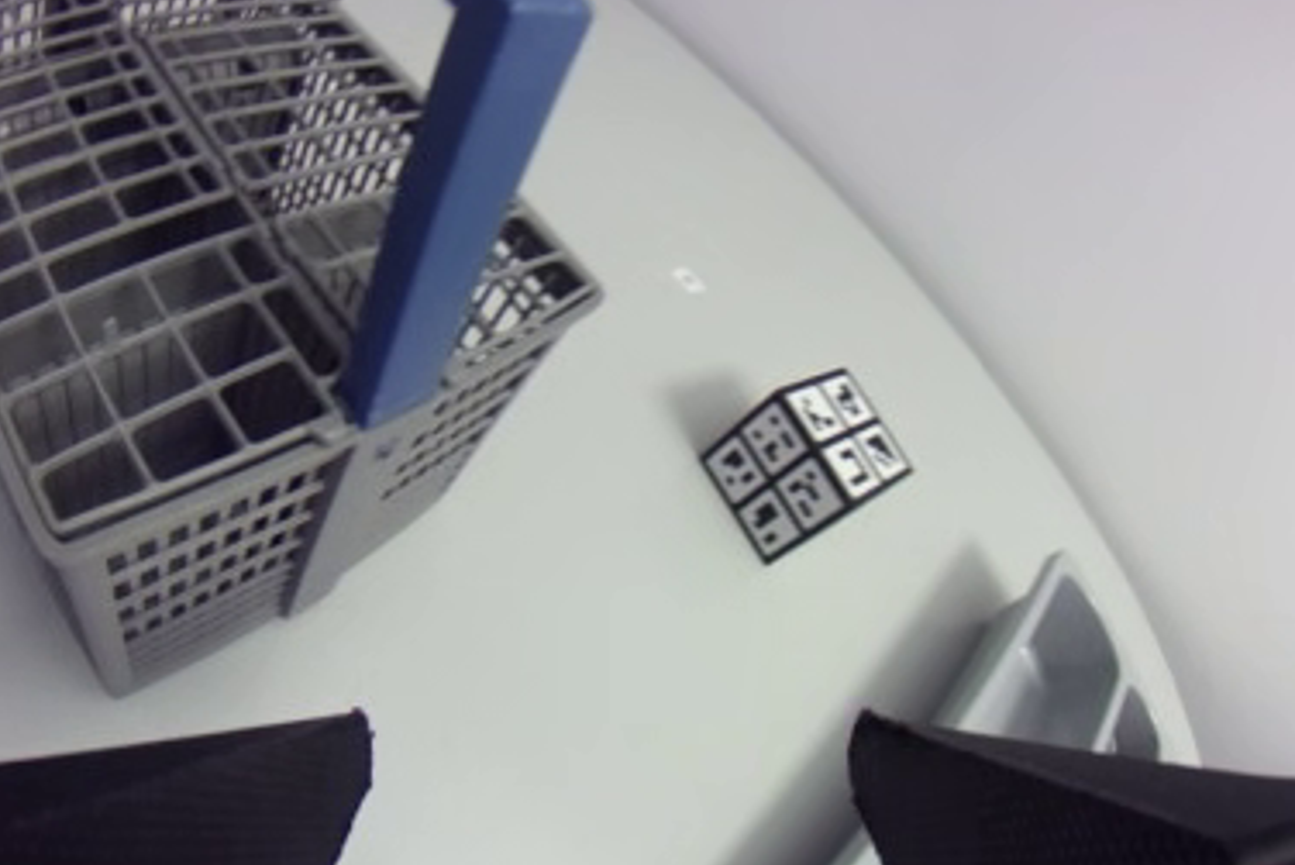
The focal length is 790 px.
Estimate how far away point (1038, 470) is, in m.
0.563
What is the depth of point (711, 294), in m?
0.432
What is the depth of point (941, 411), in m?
0.515
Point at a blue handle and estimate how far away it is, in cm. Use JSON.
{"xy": [525, 8], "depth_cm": 8.3}
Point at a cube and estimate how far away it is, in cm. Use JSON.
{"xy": [807, 456], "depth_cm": 32.1}
